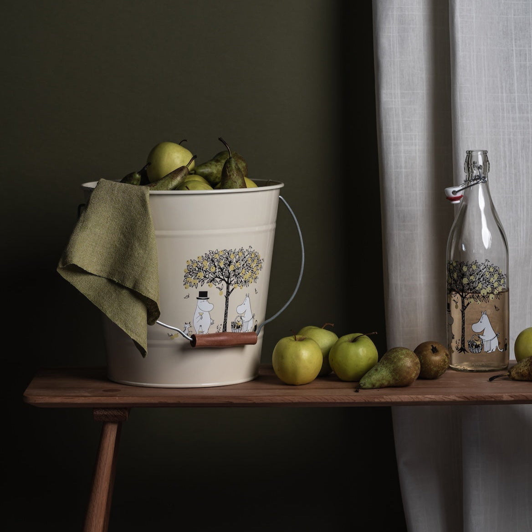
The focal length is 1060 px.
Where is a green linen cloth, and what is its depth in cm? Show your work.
Location: (116, 257)
Endpoints: (104, 179), (142, 355)
Size in the image = sqrt((142 - 104)**2 + (355 - 179)**2) = 180 px
Real size ~ 24.2 cm
Depth = focal length * real size / size in the image = 1060 * 24.2 / 180 = 142.5 cm
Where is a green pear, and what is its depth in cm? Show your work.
Location: (392, 370)
Endpoints: (357, 386), (418, 358)
Size in the image = sqrt((418 - 357)**2 + (386 - 358)**2) = 67 px
Real size ~ 9.5 cm
Depth = focal length * real size / size in the image = 1060 * 9.5 / 67 = 150.3 cm
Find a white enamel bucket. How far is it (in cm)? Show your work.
Location: (203, 288)
Endpoints: (166, 387), (256, 180)
Size in the image = sqrt((256 - 166)**2 + (387 - 180)**2) = 226 px
Real size ~ 31.5 cm
Depth = focal length * real size / size in the image = 1060 * 31.5 / 226 = 147.7 cm
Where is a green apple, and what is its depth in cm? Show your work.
Location: (322, 342)
Endpoints: (314, 325), (330, 372)
Size in the image = sqrt((330 - 314)**2 + (372 - 325)**2) = 50 px
Real size ~ 7.3 cm
Depth = focal length * real size / size in the image = 1060 * 7.3 / 50 = 154.8 cm
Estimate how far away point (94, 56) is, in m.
1.788
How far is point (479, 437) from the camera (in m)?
1.669
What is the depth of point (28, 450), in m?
1.813
